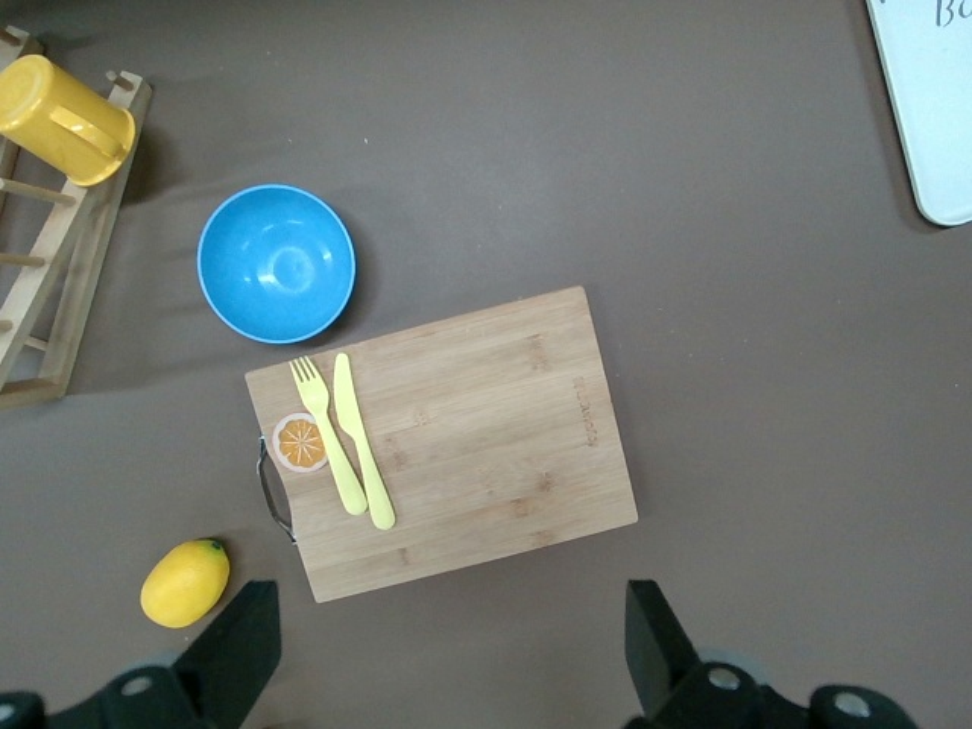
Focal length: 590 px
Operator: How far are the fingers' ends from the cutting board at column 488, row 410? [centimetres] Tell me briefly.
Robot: 40 cm, roughly.
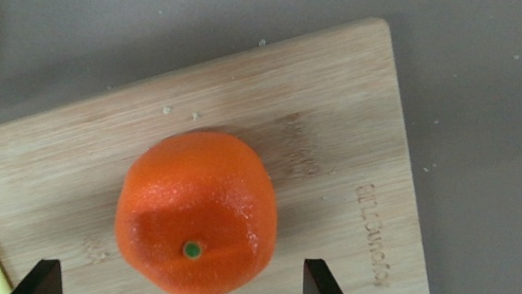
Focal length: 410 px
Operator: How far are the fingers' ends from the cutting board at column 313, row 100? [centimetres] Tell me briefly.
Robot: 10 cm, roughly.
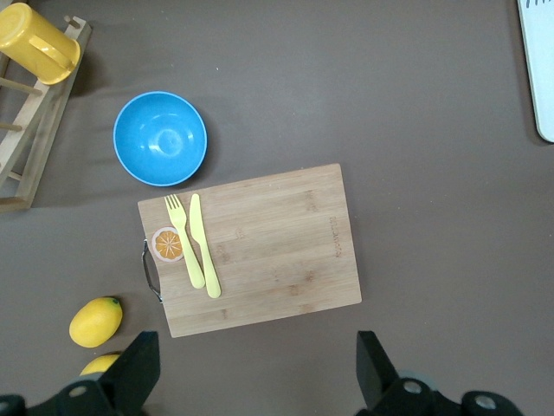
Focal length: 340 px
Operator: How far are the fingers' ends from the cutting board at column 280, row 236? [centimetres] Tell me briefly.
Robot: 38 cm, roughly.
